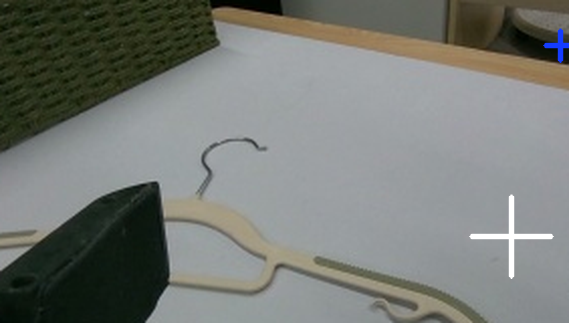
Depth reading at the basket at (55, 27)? 42.6 cm
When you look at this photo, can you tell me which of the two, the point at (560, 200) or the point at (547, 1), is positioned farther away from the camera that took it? the point at (547, 1)
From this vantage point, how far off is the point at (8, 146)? 42.8 cm
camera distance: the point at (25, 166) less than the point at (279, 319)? no
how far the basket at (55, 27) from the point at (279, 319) 34.9 cm
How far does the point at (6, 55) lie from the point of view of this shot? 40.6 cm
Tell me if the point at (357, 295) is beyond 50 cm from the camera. no
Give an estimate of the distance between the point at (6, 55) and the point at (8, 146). 8.2 cm
